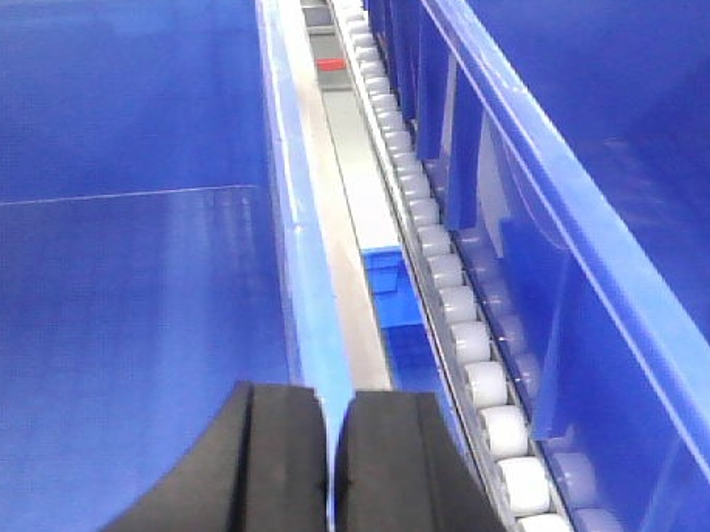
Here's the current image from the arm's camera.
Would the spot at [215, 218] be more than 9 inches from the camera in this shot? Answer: yes
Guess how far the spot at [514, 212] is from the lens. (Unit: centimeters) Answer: 41 centimeters
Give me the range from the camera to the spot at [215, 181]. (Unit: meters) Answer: 0.59 meters
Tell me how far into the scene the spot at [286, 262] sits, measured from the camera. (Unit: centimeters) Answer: 29 centimeters
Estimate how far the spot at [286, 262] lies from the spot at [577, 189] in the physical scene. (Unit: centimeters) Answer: 13 centimeters
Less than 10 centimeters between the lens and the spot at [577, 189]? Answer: no
